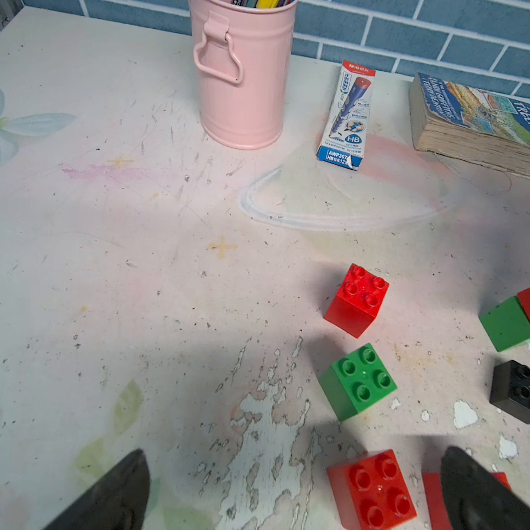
In the camera image, which one lacks the other on its left side: the small green brick near (355, 381) or the green square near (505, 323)? Answer: the small green brick
Where would the green square land, top or bottom, once the image is given a quarter-turn counterclockwise? Answer: top
